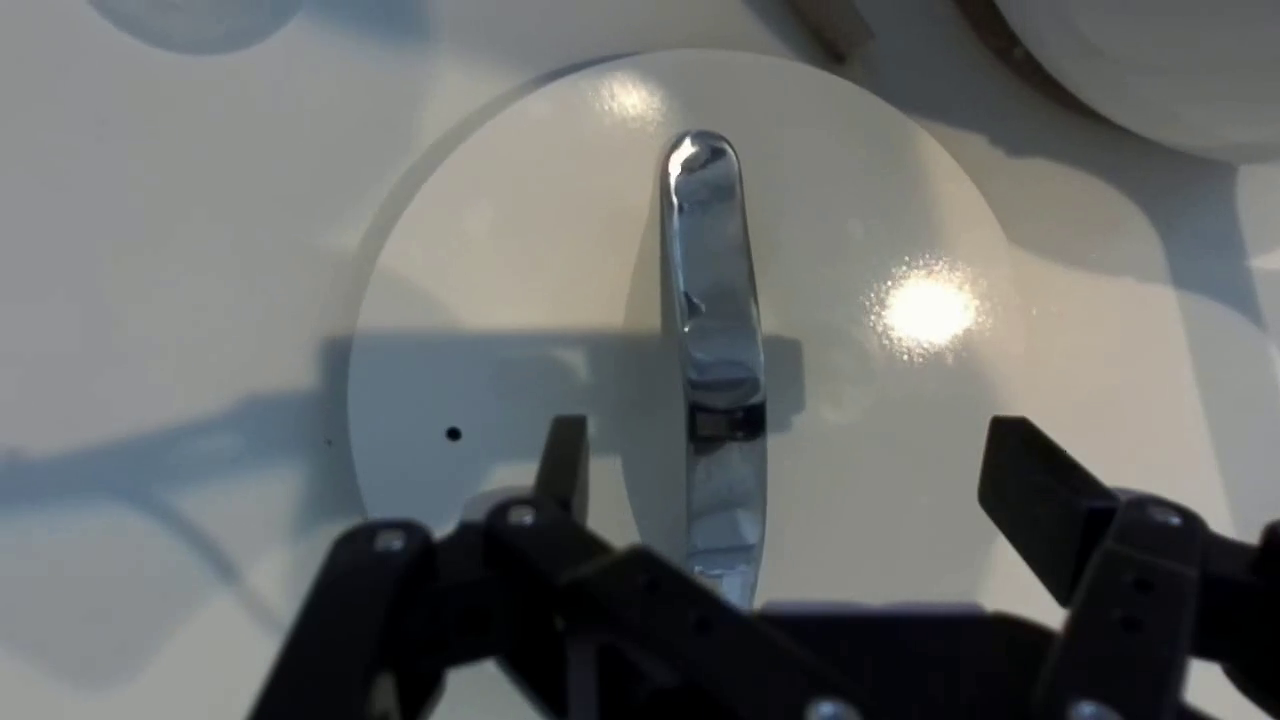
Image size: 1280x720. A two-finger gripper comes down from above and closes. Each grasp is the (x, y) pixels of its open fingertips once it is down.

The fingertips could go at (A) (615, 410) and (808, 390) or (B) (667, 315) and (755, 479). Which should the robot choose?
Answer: A

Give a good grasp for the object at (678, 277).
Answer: [[634, 380], [787, 369]]

